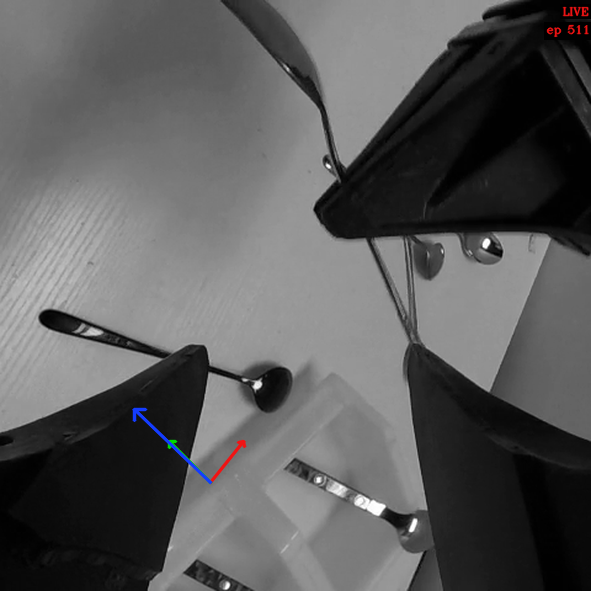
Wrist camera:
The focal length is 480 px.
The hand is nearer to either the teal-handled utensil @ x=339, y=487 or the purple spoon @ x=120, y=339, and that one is the purple spoon.
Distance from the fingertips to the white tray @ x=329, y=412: 0.26 metres.
